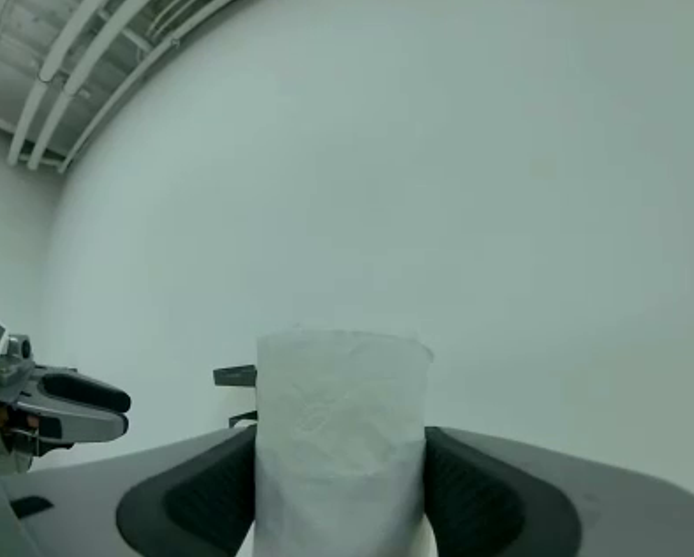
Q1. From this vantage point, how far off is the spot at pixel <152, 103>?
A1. approximately 35.2 inches

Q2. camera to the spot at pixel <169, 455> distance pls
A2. approximately 2.2 inches

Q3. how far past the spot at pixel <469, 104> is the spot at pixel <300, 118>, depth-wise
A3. approximately 4.8 inches

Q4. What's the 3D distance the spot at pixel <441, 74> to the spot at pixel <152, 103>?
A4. approximately 47.5 inches

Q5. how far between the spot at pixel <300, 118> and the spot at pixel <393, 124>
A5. approximately 7.9 inches

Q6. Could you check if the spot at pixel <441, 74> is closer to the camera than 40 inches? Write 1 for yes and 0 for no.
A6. 1

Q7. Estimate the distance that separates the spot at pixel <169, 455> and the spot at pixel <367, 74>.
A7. approximately 24.0 inches

